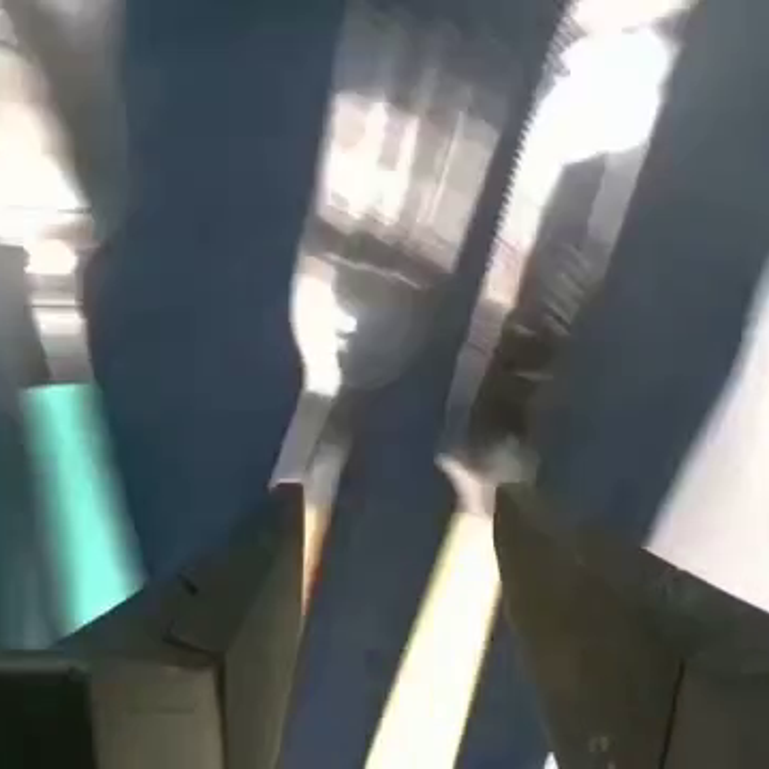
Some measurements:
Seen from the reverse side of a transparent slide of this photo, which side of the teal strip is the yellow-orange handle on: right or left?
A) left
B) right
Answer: A
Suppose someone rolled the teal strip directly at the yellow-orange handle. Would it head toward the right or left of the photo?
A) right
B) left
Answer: A
